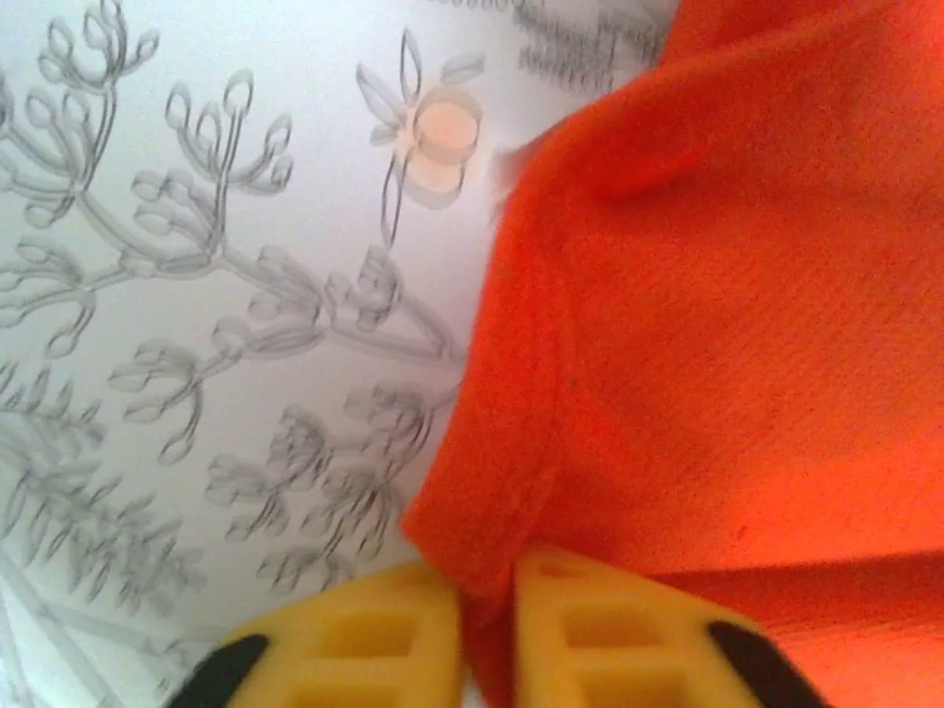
| estimated depth of the orange hem @ [502, 487] | 8.2 centimetres. |
| gripper aim correction toward the orange hem @ [502, 487] | 0.2 centimetres to the right, 1.9 centimetres up. |
